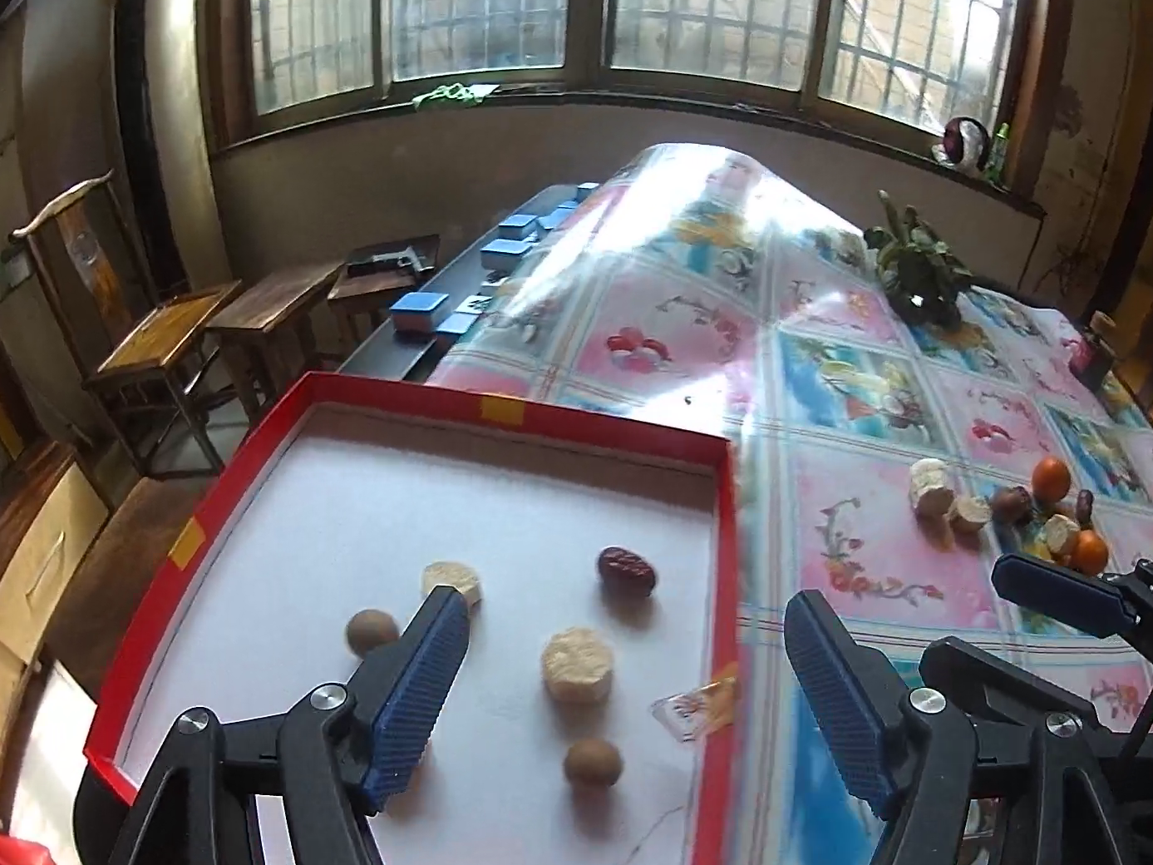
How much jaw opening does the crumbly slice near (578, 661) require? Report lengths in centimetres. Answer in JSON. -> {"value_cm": 2.7}
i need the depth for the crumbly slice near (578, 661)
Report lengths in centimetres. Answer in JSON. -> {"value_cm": 18.6}
